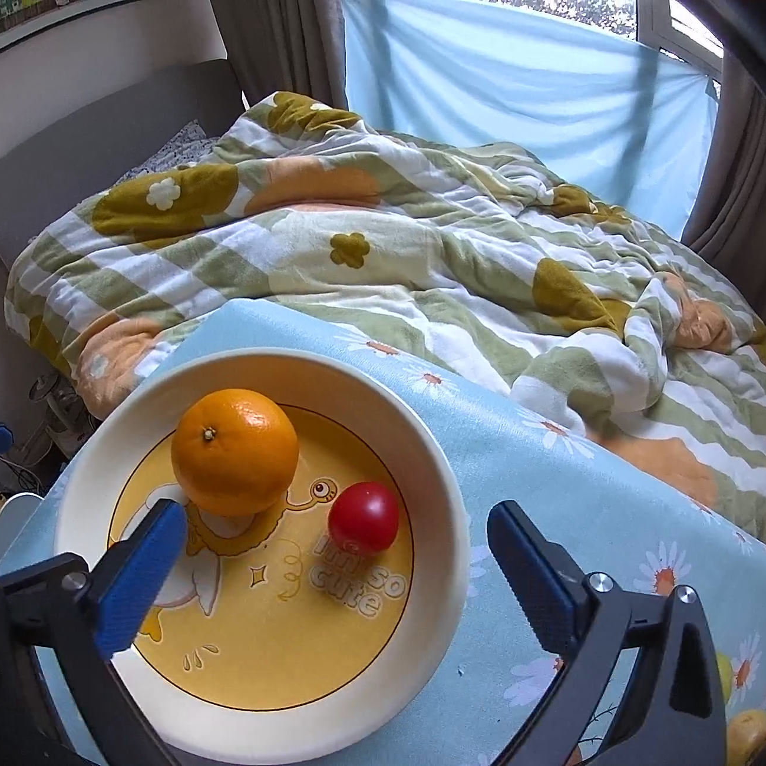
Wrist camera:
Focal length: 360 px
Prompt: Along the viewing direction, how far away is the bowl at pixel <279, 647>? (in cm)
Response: approximately 13.5cm

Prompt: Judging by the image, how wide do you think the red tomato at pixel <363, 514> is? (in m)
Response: approximately 0.030m

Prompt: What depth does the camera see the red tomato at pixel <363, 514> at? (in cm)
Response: approximately 14.4cm

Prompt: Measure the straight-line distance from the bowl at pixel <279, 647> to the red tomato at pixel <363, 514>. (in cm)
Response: approximately 7.5cm

